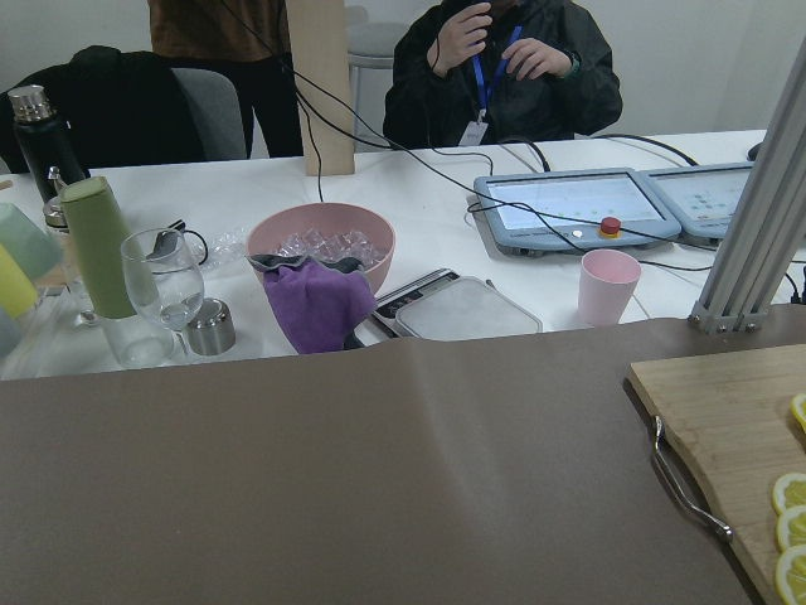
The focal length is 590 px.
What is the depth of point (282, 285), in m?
0.687
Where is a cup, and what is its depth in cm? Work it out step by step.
Position in the image: (611, 271)
Edge pixels: (579, 285), (634, 290)
Size in pixels = √((634 − 579)² + (290 − 285)²) = 55 px
Actual size ≈ 6.7 cm
Distance from the camera = focal length × actual size ÷ size in pixels = 590 × 6.7 ÷ 55 = 71.9 cm
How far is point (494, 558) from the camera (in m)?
0.430
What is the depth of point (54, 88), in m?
1.135
